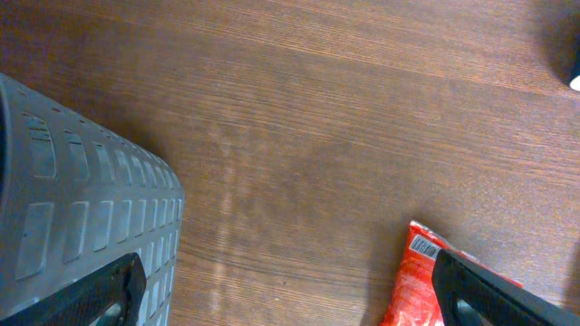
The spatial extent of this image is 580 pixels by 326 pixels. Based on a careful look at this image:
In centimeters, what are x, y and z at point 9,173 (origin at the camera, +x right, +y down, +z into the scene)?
(-9.8, 0.3, 10.2)

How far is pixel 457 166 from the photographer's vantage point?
34.9 cm

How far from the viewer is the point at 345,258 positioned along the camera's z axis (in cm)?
34.0

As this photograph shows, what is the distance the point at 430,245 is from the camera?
12.46 inches

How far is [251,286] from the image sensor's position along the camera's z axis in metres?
0.340

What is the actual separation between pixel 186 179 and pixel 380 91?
0.848ft

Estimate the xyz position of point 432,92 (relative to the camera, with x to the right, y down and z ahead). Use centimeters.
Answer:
(17.3, -8.7, 35.8)

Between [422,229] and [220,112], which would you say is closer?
[422,229]

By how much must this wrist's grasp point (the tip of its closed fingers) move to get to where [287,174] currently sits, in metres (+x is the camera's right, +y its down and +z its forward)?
(-0.004, -0.021, 0.256)

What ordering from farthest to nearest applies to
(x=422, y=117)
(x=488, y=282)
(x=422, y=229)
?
(x=422, y=117), (x=422, y=229), (x=488, y=282)

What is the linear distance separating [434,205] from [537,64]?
218mm

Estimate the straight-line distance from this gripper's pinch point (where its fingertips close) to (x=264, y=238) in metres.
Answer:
0.257

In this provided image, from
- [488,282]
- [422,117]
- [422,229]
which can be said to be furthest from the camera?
[422,117]

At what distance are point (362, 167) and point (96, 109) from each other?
0.335 meters

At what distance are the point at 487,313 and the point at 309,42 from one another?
1.159 feet

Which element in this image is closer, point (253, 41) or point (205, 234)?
point (205, 234)

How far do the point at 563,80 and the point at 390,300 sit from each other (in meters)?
0.339

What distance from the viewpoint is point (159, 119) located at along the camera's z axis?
361 millimetres

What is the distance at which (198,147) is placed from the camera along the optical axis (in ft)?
1.170

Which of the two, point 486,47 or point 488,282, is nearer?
point 488,282

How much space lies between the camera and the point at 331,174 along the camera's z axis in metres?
0.350

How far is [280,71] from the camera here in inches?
14.34

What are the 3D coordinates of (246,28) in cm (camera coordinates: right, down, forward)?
(-5.8, -17.1, 37.1)

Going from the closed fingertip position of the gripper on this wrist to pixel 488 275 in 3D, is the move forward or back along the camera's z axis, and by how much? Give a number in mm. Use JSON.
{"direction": "back", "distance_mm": 20}

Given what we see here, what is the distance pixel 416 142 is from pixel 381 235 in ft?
0.389

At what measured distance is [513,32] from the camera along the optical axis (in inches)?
14.29

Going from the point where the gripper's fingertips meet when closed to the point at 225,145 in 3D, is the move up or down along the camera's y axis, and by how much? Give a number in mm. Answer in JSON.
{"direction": "up", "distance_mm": 56}
